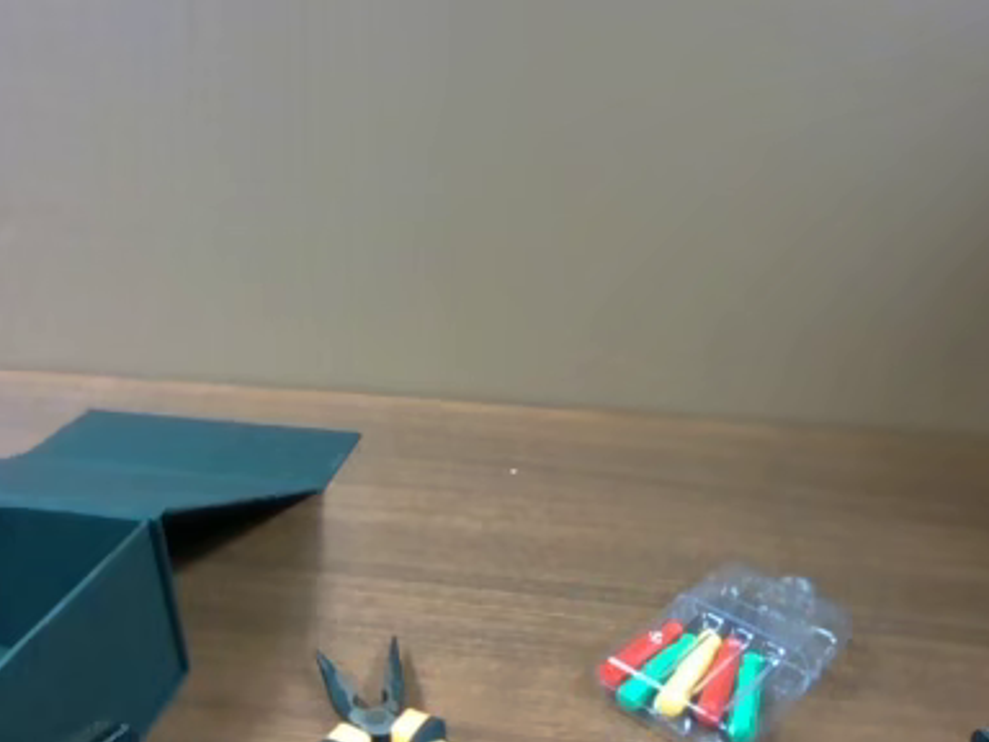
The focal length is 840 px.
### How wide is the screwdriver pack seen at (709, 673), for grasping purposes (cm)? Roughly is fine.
7 cm

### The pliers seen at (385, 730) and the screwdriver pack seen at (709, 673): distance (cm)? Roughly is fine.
14 cm

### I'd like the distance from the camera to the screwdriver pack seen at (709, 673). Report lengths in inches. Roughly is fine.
14 in

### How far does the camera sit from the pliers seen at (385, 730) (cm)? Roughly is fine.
32 cm

